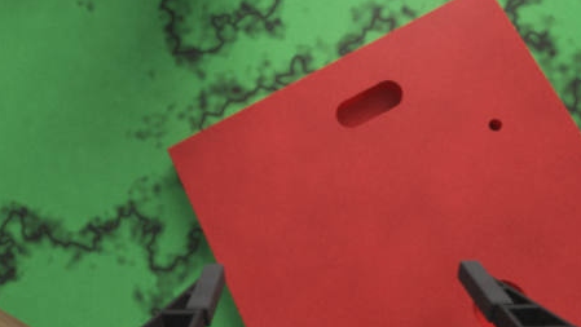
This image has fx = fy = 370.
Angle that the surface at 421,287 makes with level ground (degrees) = 0
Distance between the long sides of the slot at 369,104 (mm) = 14
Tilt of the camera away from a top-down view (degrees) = 14
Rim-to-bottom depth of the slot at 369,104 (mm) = 10
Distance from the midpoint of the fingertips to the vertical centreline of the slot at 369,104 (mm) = 74
